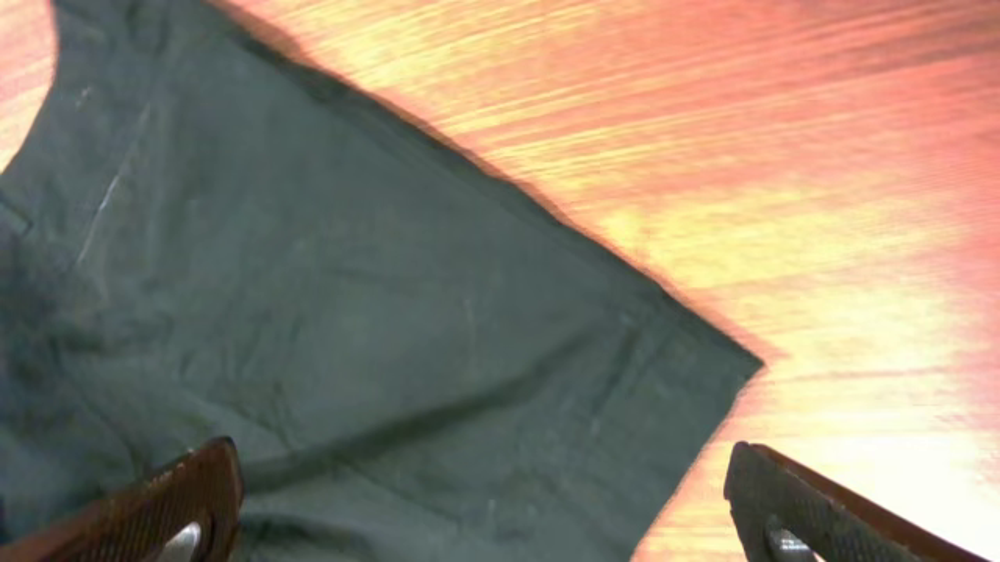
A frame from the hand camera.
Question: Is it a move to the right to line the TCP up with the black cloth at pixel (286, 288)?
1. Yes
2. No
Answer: 2

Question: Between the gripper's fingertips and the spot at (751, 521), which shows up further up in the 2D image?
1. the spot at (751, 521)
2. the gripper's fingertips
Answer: 2

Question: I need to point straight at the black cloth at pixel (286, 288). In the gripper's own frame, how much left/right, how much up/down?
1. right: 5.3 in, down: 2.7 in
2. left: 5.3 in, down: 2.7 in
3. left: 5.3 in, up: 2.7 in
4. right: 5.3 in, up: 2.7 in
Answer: 2

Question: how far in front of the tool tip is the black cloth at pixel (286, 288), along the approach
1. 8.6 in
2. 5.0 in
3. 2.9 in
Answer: 1

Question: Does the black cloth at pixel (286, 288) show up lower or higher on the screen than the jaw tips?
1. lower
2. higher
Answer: 2

